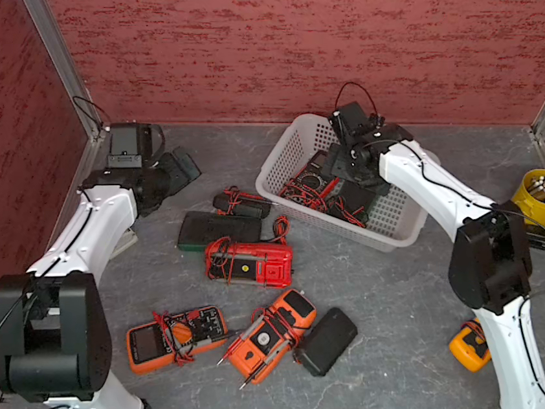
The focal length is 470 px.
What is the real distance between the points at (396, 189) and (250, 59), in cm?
46.1
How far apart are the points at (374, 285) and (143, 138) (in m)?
0.537
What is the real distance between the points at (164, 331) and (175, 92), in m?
0.606
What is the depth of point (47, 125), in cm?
105.2
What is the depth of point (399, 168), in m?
0.694
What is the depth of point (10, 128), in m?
0.919
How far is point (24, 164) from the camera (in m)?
0.964
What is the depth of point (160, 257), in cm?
98.8
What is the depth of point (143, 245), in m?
1.020
